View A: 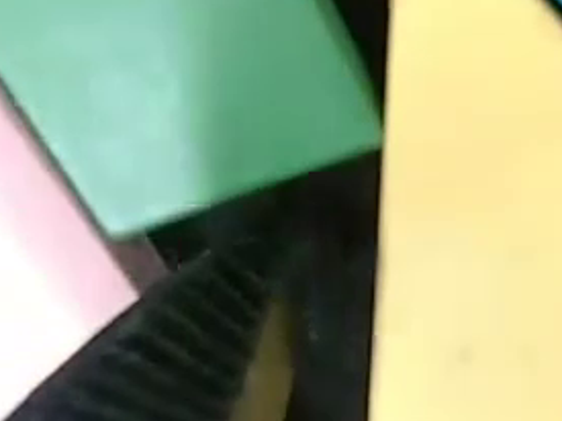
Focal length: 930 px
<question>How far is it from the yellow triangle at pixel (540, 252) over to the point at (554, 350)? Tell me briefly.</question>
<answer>Approximately 1.5 centimeters.</answer>
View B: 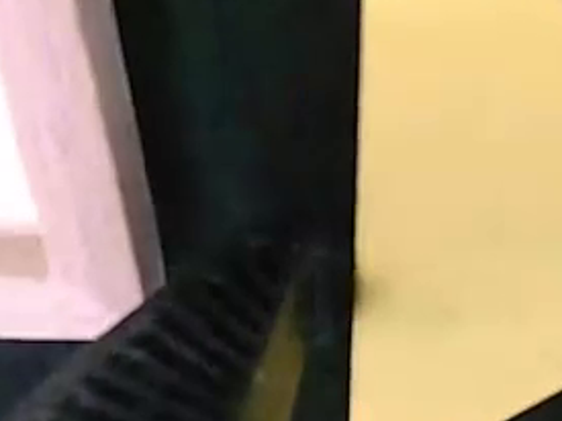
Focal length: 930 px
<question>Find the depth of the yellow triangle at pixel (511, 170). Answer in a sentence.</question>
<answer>The camera is 10.6 centimeters from the yellow triangle at pixel (511, 170).</answer>
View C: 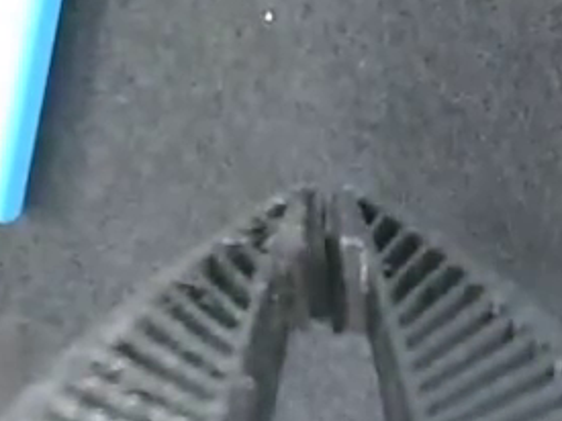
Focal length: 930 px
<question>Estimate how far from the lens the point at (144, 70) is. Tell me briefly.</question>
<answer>14.8 centimeters from the camera.</answer>
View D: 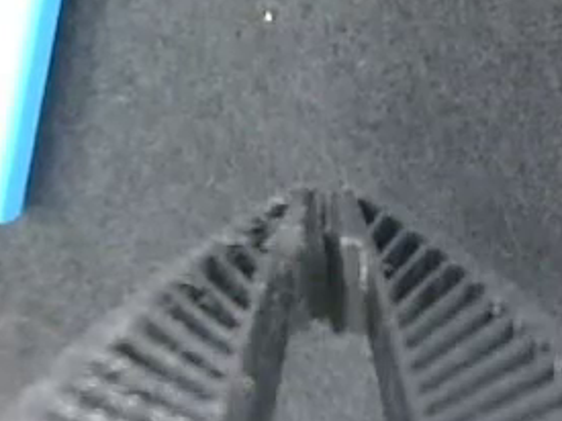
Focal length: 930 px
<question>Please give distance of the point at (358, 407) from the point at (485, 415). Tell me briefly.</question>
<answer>~5.8 centimeters</answer>
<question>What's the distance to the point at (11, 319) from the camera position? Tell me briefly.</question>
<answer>Roughly 15.7 centimeters.</answer>
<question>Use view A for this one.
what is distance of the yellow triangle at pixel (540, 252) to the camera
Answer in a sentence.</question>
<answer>The camera is 11.0 centimeters from the yellow triangle at pixel (540, 252).</answer>
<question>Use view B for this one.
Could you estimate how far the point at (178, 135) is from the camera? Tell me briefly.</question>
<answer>Roughly 11.0 centimeters.</answer>
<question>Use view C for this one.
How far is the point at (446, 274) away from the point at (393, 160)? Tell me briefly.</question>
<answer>3.7 centimeters</answer>
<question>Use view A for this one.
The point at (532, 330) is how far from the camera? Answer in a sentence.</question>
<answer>I'd say 11.7 centimeters.</answer>
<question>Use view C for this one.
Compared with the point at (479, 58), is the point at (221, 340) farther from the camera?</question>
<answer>no</answer>
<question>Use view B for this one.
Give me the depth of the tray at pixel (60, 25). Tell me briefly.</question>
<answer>9.8 centimeters from the camera.</answer>
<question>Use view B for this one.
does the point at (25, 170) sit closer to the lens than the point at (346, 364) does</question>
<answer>yes</answer>
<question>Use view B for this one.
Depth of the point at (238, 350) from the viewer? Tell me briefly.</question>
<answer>Roughly 10.1 centimeters from the viewpoint.</answer>
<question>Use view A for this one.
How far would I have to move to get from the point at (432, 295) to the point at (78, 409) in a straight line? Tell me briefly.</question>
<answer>Around 4.4 centimeters.</answer>
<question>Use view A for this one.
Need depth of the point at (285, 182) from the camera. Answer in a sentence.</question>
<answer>I'd estimate 11.5 centimeters.</answer>
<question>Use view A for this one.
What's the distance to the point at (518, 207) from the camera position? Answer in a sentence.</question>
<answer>It's roughly 10.7 centimeters from the lens.</answer>
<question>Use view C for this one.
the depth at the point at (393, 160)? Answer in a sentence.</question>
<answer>That's 14.2 centimeters.</answer>
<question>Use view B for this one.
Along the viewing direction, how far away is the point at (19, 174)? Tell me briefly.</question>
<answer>Around 11.5 centimeters.</answer>
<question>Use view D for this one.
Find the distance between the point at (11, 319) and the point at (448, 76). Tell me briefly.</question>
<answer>About 7.9 centimeters.</answer>
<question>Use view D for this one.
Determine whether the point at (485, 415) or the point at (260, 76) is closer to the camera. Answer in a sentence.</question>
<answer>I'd say the point at (485, 415).</answer>
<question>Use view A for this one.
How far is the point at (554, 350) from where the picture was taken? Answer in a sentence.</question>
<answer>The depth is 11.8 centimeters.</answer>
